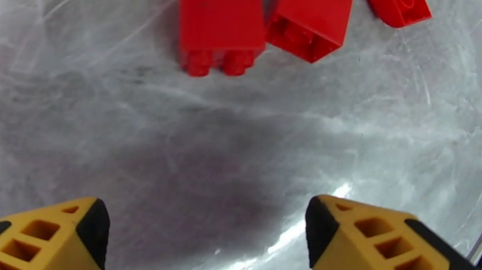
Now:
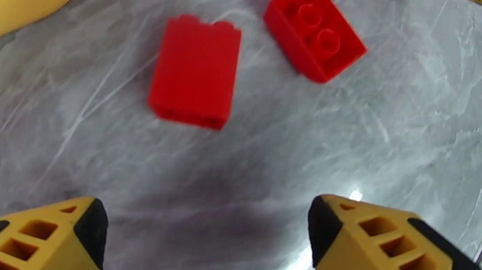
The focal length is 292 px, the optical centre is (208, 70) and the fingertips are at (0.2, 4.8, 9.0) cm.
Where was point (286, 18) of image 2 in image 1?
out of view
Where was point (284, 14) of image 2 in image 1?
out of view
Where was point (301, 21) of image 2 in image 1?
out of view
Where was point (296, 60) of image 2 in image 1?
[377, 5]
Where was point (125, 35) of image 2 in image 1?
out of view
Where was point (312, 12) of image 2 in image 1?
out of view
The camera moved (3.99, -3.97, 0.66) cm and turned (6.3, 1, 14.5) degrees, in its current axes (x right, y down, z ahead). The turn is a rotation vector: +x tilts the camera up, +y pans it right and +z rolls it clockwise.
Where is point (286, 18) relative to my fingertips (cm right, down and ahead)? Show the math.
Match in image 1: out of view, so can't triangulate
Estimated depth ≈ 13.8 cm
Right of the camera ≈ 3.8 cm
Down from the camera ≈ -2.6 cm
From the fingertips = (right, down, depth) − fingertips = (3.8, -2.6, 13.8) − (0.2, 4.8, 9.0) = (3.6, -7.4, 4.8) cm
Between the fingers? no
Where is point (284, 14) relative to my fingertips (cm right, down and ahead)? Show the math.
Match in image 1: out of view, so can't triangulate
Estimated depth ≈ 13.8 cm
Right of the camera ≈ 3.7 cm
Down from the camera ≈ -2.8 cm
From the fingertips = (right, down, depth) − fingertips = (3.7, -2.8, 13.8) − (0.2, 4.8, 9.0) = (3.5, -7.6, 4.8) cm
Between the fingers? no
